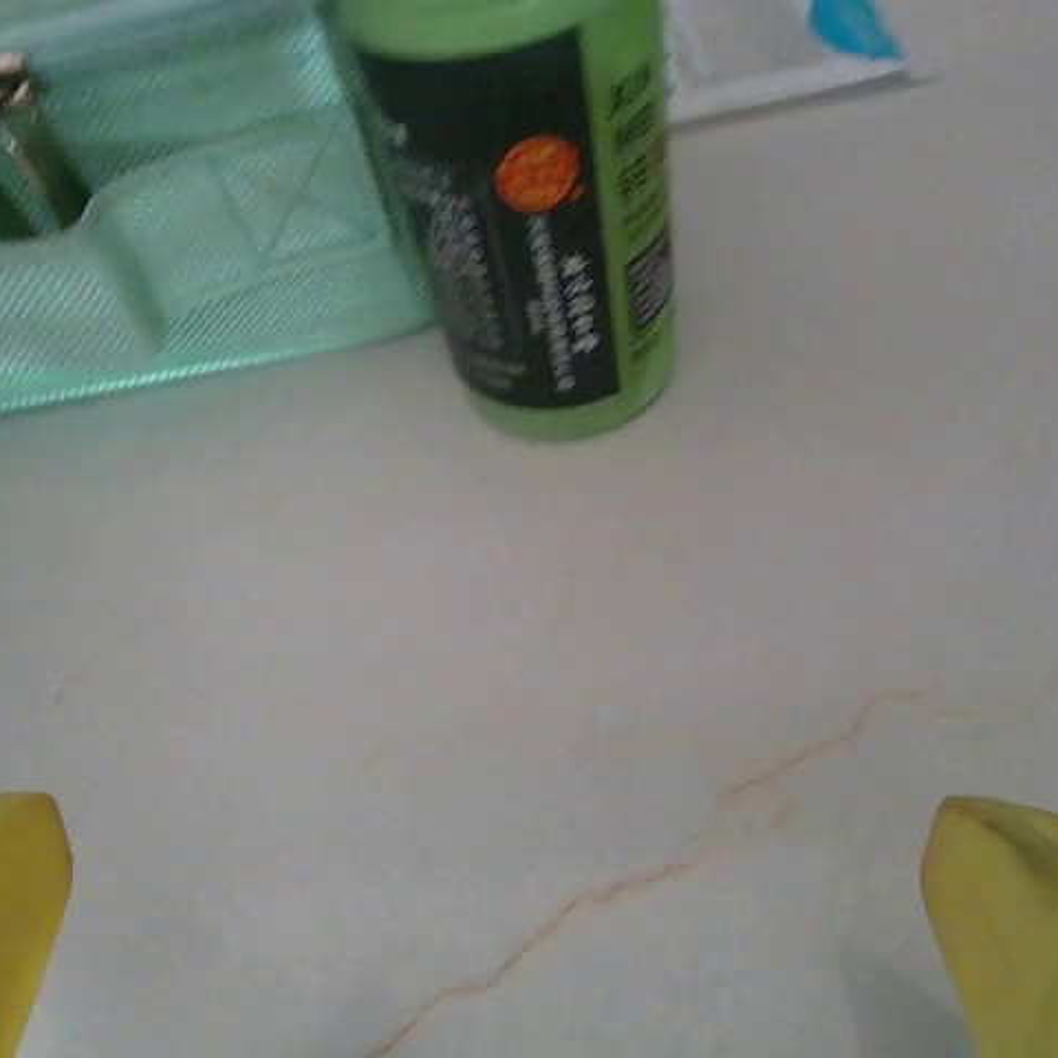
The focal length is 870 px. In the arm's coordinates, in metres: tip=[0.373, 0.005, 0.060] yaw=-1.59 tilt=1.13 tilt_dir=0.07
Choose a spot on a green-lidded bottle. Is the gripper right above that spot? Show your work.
Green-lidded bottle: at (519, 111)
Spot straight below the gripper: (548, 930)
Offset right in the picture ≈ 0.010 m (measured parallel to the ground, though from here the point appears left of the landing spot)
Offset up in the picture ≈ 0.091 m
Picture right, in the arm's axes = (cos(yaw), sin(yaw)) = (cos(-1.59), sin(-1.59)) = (-0.019, -1.000)
Picture up, in the arm's axes = (-sin(yaw), cos(yaw)) = (1.000, -0.019)
Move = offset right × picture right + offset up × picture up = 0.010 × (-0.019, -1.000) + 0.091 × (1.000, -0.019) = (0.091, -0.012) m
Target = tip + move = (0.373, 0.005) + (0.091, -0.012) = (0.464, -0.007) m
Length of the move = √(0.091² + (-0.012)²) = 0.092 m
Lined up (within 0.02 m)? 0.092 ≥ 0.02, so no
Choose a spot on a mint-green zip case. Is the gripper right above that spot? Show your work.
Mint-green zip case: at (234, 243)
Spot straight below the gripper: (548, 930)
Offset right in the picture ≈ -0.055 m
Offset up in the picture ≈ 0.127 m
Picture right, in the arm's axes = (cos(yaw), sin(yaw)) = (cos(-1.59), sin(-1.59)) = (-0.019, -1.000)
Picture up, in the arm's axes = (-sin(yaw), cos(yaw)) = (1.000, -0.019)
Move = offset right × picture right + offset up × picture up = -0.055 × (-0.019, -1.000) + 0.127 × (1.000, -0.019) = (0.128, 0.053) m
Target = tip + move = (0.373, 0.005) + (0.128, 0.053) = (0.501, 0.058) m
Length of the move = √(0.128² + 0.053²) = 0.139 m
Lined up (within 0.02 m)? 0.139 ≥ 0.02, so no
